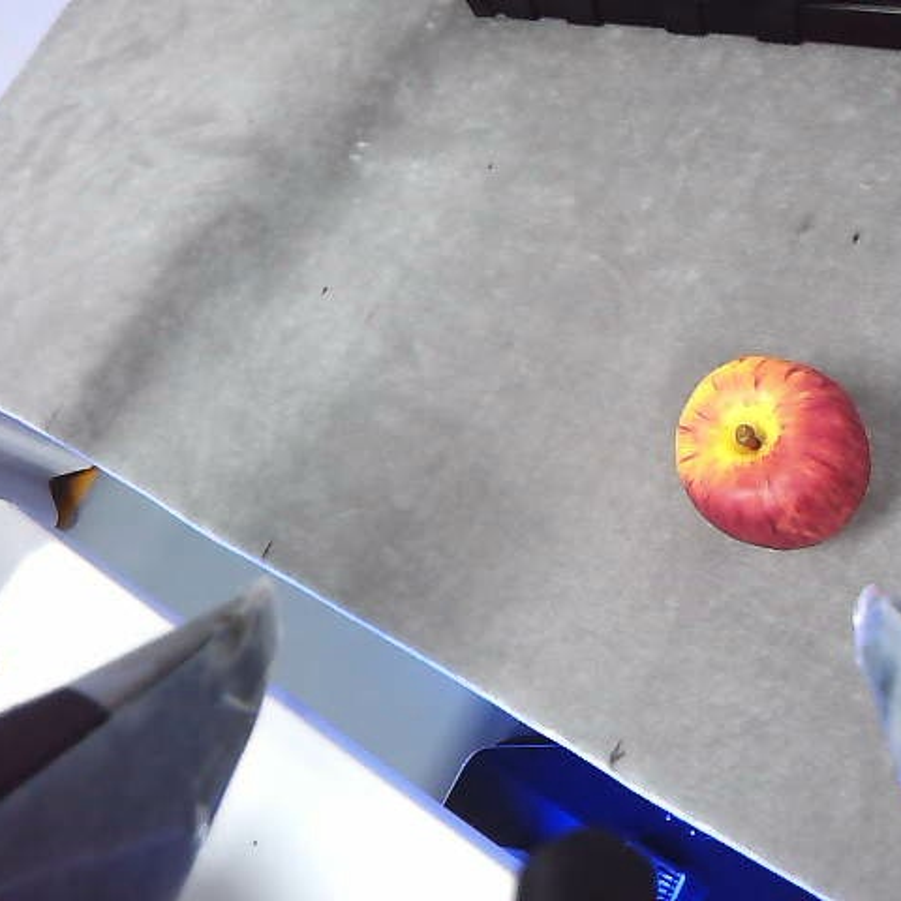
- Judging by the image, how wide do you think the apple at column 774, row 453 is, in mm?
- To fit around the apple at column 774, row 453, the fingers should spread 68 millimetres.
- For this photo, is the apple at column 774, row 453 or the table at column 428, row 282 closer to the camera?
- The nearer to the camera, of the apple at column 774, row 453 and the table at column 428, row 282, is the apple.
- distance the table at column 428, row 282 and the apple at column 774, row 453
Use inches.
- The real-world distance between the table at column 428, row 282 and the apple at column 774, row 453 is approximately 9.9 inches.
